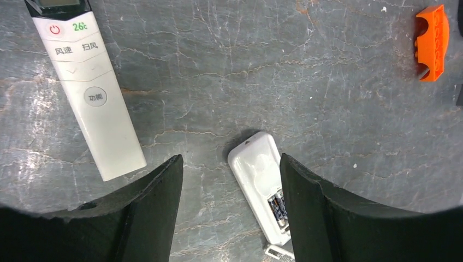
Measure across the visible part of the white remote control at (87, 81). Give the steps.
Real span ~ 2.8 cm
Edges: (65, 91), (113, 71)
Apparent span = sqrt((113 - 65)**2 + (91 - 71)**2) = 52 px
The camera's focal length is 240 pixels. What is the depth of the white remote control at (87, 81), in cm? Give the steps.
Depth = focal length * real span / apparent span = 240 * 2.8 / 52 = 12.9 cm
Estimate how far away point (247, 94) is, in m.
0.22
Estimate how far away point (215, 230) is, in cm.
23.3
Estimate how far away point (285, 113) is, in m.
0.24
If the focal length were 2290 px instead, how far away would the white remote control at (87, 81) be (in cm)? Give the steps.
Depth = focal length * real span / apparent span = 2290 * 2.8 / 52 = 123.3 cm
